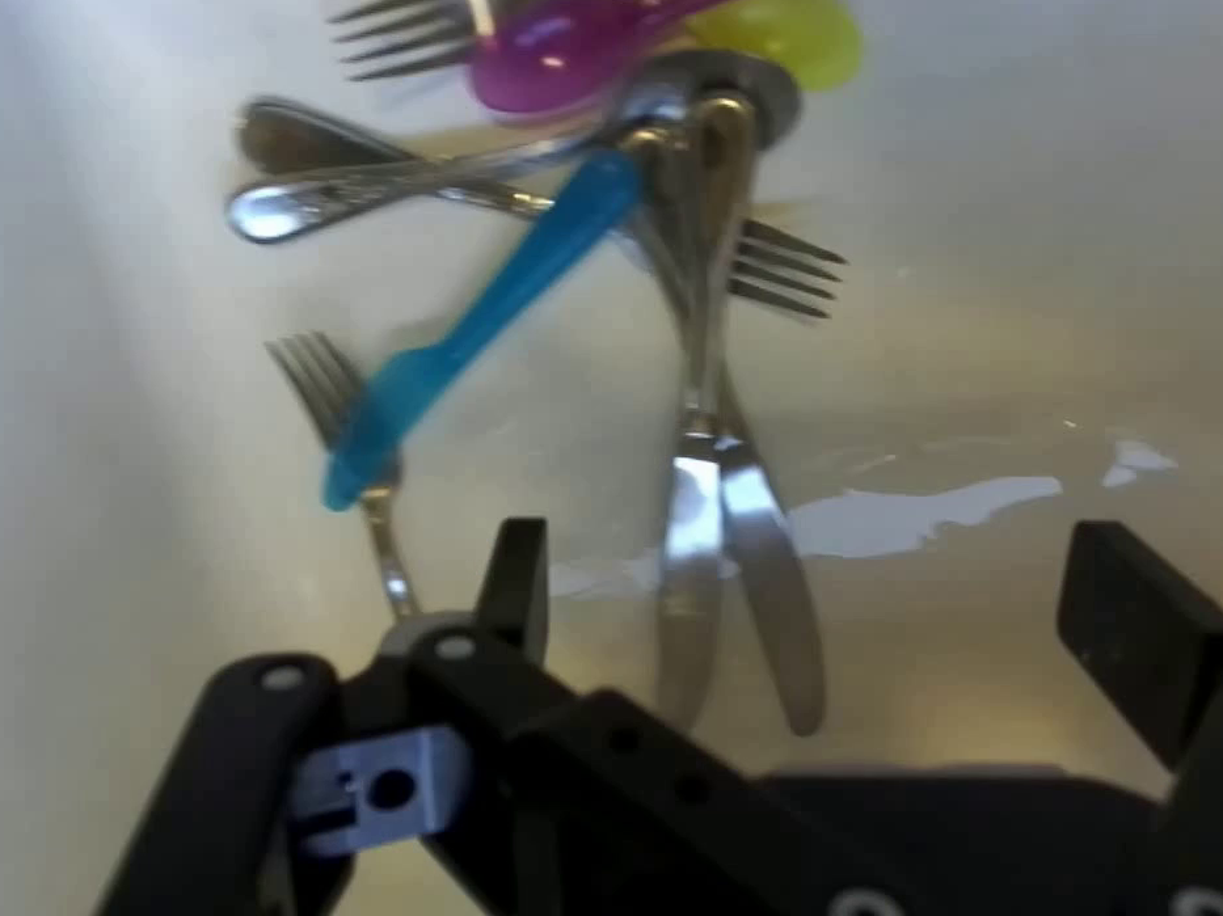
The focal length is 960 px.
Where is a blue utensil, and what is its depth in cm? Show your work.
Position in the image: (597, 199)
Edges: (325, 478), (629, 160)
Apparent span = √((629 - 325)² + (478 - 160)²) = 440 px
Actual span ≈ 16.2 cm
Depth = focal length · actual span / apparent span = 960 · 16.2 / 440 = 35.3 cm
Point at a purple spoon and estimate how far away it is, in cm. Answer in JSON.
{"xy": [556, 55], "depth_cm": 30.5}
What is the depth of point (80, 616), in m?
0.316
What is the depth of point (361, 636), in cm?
39.3
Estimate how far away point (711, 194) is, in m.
0.324
